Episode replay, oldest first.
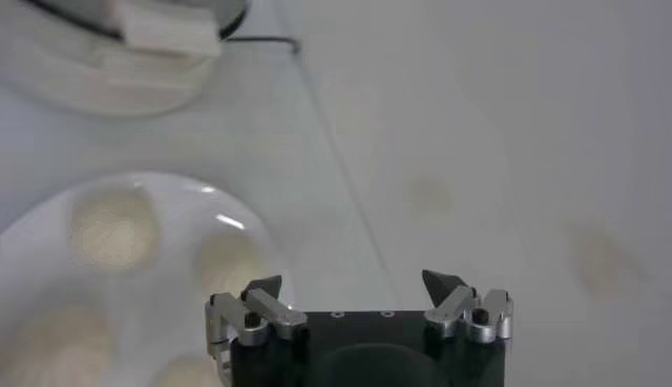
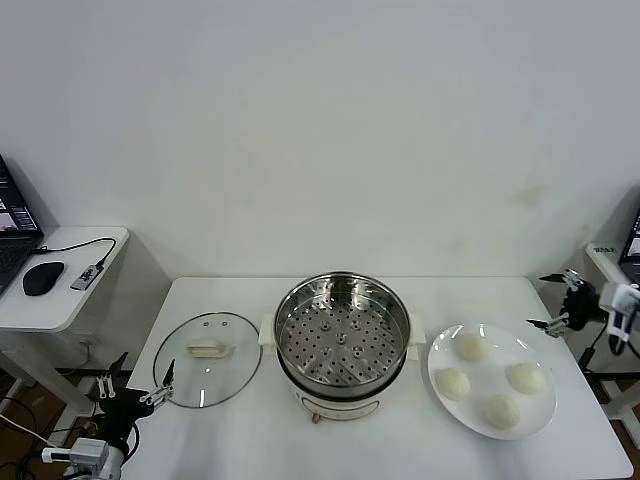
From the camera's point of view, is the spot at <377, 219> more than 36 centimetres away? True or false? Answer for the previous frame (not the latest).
true

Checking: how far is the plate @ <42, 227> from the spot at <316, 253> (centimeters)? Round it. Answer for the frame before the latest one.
33

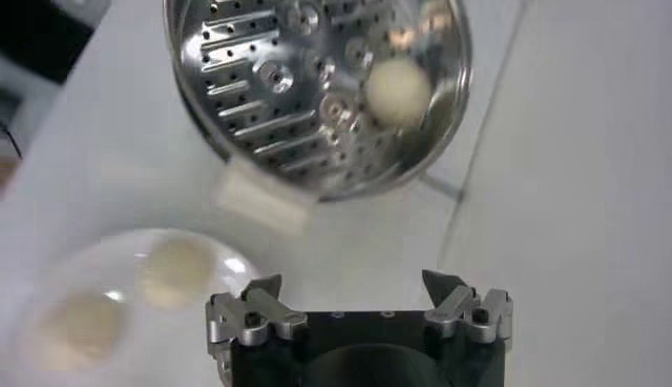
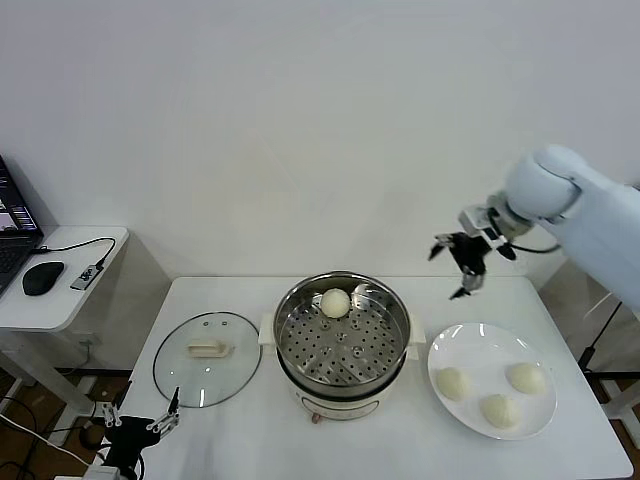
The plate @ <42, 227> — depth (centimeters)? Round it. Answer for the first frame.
33

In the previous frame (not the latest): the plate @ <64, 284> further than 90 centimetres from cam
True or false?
false

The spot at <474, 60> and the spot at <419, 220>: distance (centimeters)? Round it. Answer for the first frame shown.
24

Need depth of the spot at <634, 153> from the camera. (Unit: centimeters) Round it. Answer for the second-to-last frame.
38

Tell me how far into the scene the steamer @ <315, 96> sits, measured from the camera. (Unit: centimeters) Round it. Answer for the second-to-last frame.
38

